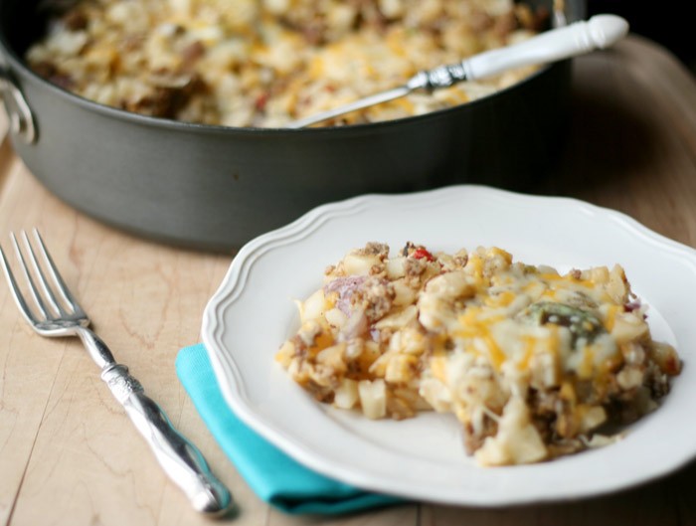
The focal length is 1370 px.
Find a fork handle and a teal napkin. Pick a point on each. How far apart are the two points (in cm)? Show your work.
Fork handle: at (167, 443), depth ~ 58.5 cm
Teal napkin: at (265, 455), depth ~ 56.7 cm
Gap in the image plane ~ 4.3 cm
Depth gap = 58.5 - 56.7 = 1.8 cm
Straight-line distance = sqrt(gap in the image plane**2 + depth gap**2) = sqrt(4.3**2 + 1.8**2) = 4.7 cm
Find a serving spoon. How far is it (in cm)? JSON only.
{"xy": [498, 63], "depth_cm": 73.7}
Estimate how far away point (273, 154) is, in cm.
67.8
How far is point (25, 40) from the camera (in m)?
0.89
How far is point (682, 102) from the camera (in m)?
0.89
